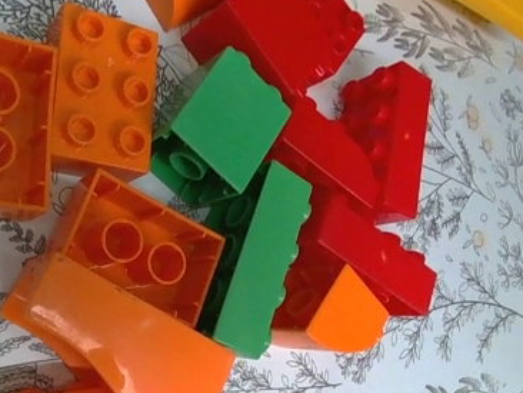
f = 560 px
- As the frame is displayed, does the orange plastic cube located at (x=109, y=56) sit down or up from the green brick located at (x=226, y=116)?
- up
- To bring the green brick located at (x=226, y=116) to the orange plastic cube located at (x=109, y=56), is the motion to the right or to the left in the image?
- left
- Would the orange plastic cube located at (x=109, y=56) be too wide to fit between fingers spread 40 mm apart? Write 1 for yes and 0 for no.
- 0
